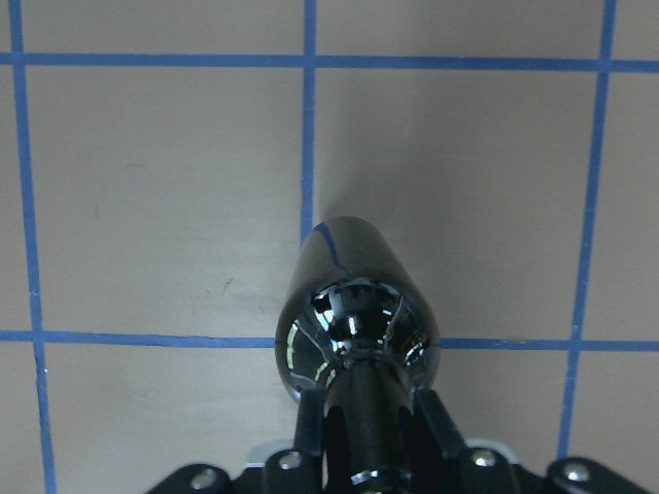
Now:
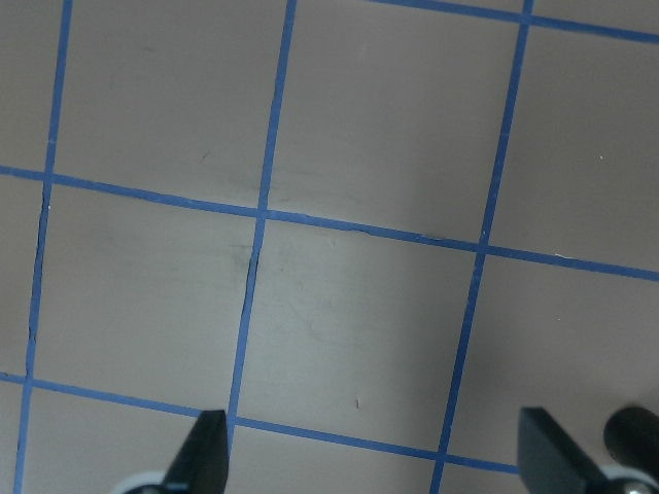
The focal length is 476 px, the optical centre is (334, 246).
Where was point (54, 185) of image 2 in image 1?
[46, 345]
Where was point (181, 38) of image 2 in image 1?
[174, 147]
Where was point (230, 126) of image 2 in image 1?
[252, 245]
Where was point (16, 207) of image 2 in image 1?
[6, 375]
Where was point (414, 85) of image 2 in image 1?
[472, 166]
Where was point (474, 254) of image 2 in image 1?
[566, 353]
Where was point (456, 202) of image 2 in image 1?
[539, 296]
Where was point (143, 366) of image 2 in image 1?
out of view
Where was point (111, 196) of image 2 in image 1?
[120, 347]
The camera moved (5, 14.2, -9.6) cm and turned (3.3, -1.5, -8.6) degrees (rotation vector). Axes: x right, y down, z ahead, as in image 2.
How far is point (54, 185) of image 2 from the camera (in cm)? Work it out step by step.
Same point in image 1: (46, 345)
Lens distortion: small
With the camera's turn undone = (46, 345) rotated by (-3.3, 1.5, 8.6) degrees = (46, 329)
Disparity in y = 329 - 185 = 144 px
Pixels from centre = 329 - 246 = 83 px
Depth = (focal length × move down - pixels from centre × move ahead) / disparity = (476 × 14.2 - 83 × (-9.6)) / 144 = (6759.2 - (-796.8)) / 144 = 7556 / 144 = 52.5 cm
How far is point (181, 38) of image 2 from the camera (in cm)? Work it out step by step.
Same point in image 1: (174, 147)
Lens distortion: small
With the camera's turn undone = (174, 147) rotated by (-3.3, 1.5, 8.6) degrees = (204, 155)
Disparity in y = 155 - 38 = 117 px
Pixels from centre = 155 - 246 = -91 px
Depth = (focal length × move down - pixels from centre × move ahead) / disparity = (476 × 14.2 - (-91) × (-9.6)) / 117 = (6759.2 - 873.6) / 117 = 5885.6 / 117 = 50.3 cm
